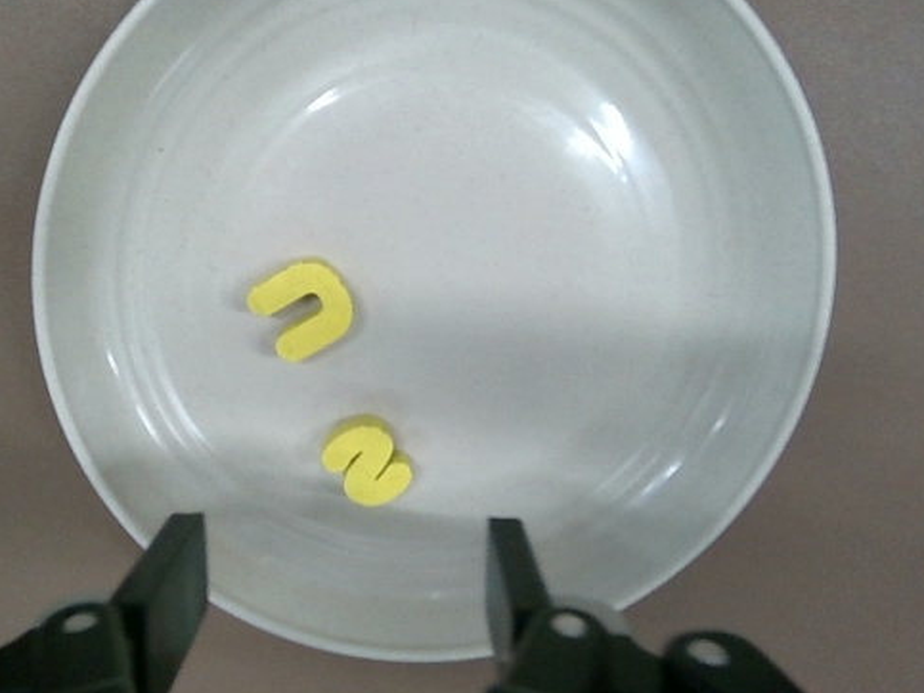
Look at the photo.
Is the plate located at (x=88, y=169) sitting left or right of the fingertips?
left

What's the z-distance of the plate located at (x=88, y=169) from the camera?
17.3 cm

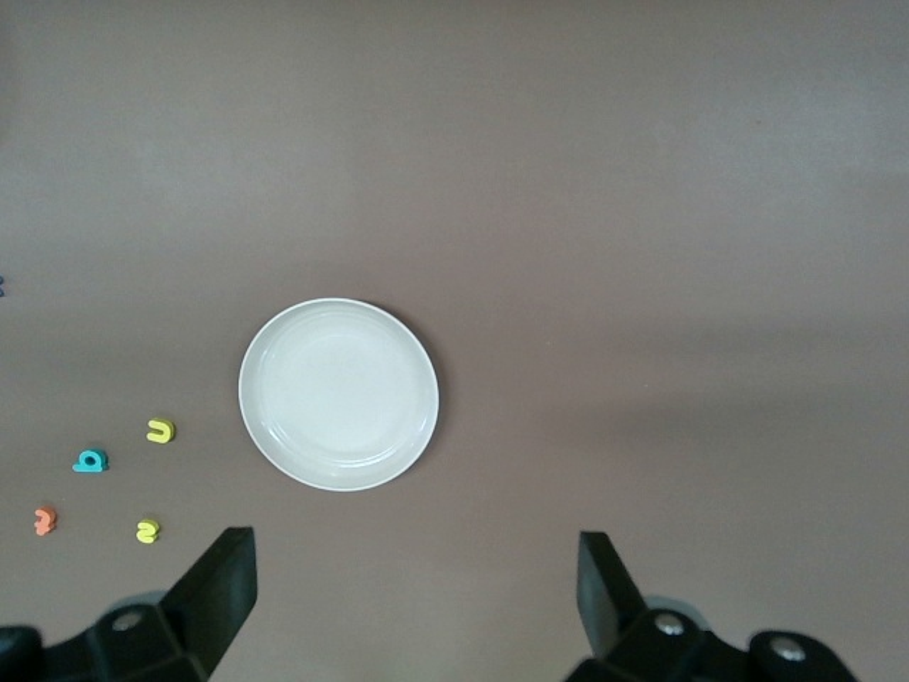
Is the beige plate located at (x=338, y=392) sitting left or right of the fingertips?
left

What's the z-distance of the beige plate located at (x=338, y=392) from the camera?
56.1 cm

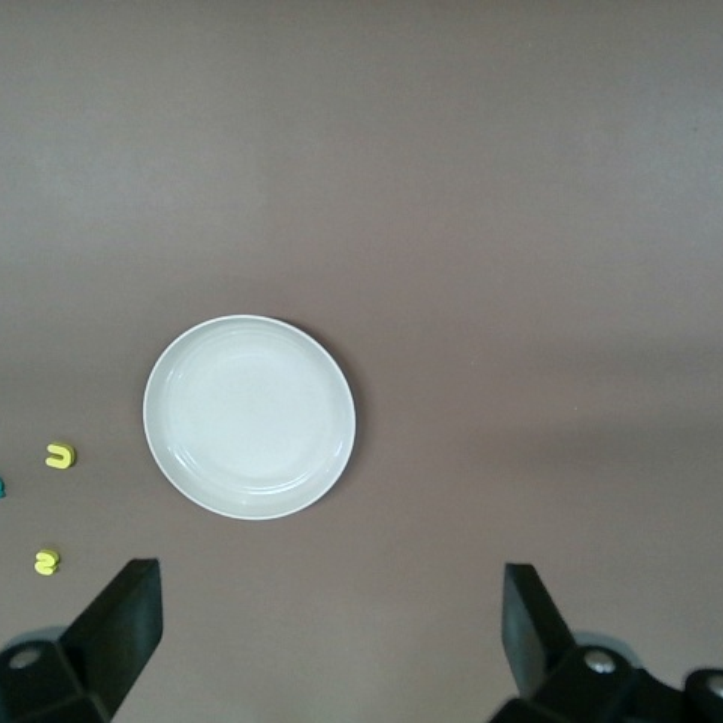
Is the beige plate located at (x=249, y=417) sitting left or right of the fingertips?
left

What's the z-distance of the beige plate located at (x=249, y=417) from the camera?
56.1 cm

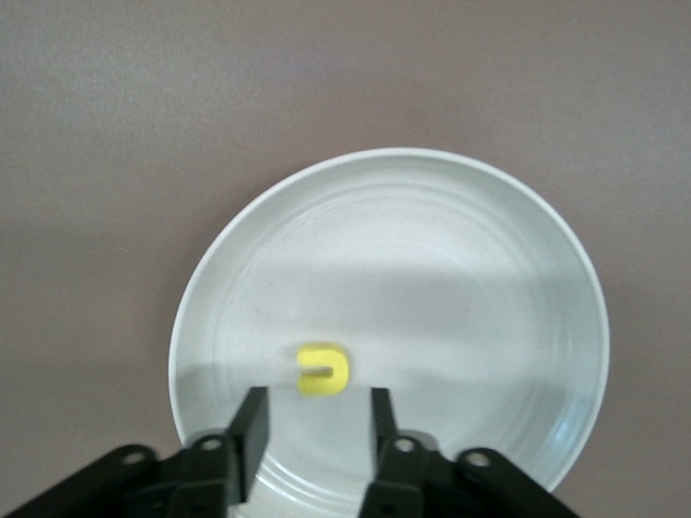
Is the beige plate located at (x=433, y=271) sitting left or right of the fingertips?
right

What's the z-distance of the beige plate located at (x=433, y=271) from the camera?
20.0 cm

